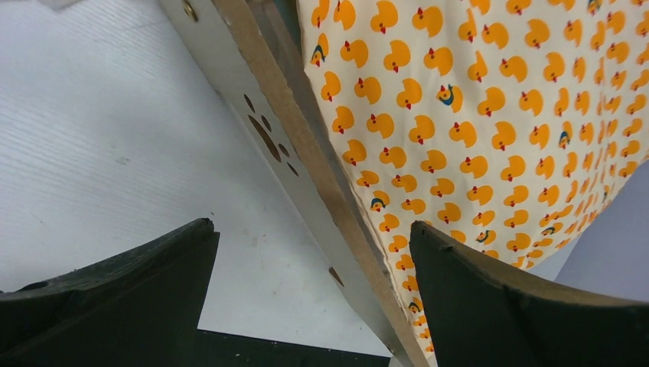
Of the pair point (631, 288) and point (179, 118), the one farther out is point (631, 288).
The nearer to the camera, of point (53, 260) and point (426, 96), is point (426, 96).
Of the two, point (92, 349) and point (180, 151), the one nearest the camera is point (92, 349).
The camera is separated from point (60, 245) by 26.3 cm.
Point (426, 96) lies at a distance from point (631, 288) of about 77.5 cm.
